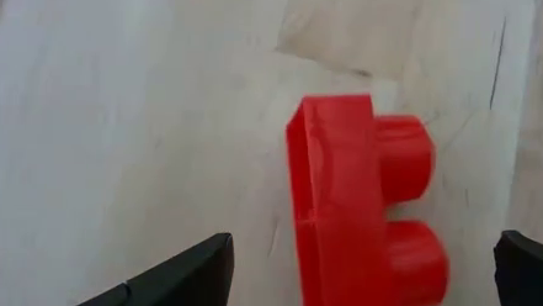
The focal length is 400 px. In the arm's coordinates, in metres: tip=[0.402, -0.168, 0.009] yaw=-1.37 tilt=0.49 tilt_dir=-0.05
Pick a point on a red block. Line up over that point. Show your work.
Red block: pixel (362, 238)
Going straight down, the gripper lands at: (362, 247)
Offset right in the image ≈ -0.003 m
Offset up in the image ≈ 0.003 m
Image right, in the arm's axes = (cos(yaw), sin(yaw)) = (cos(-1.37), sin(-1.37)) = (0.199, -0.980)
Image up, in the arm's axes = (-sin(yaw), cos(yaw)) = (0.980, 0.199)
Move = offset right × image right + offset up × image up = -0.003 × (0.199, -0.980) + 0.003 × (0.980, 0.199) = (0.002, 0.004) m
New position = tip + move = (0.402, -0.168) + (0.002, 0.004) = (0.404, -0.164) m
Distance to move = √(0.002² + 0.004²) = 0.004 m
Lined up before moving (within 0.02 m)? 0.004 < 0.02, so yes
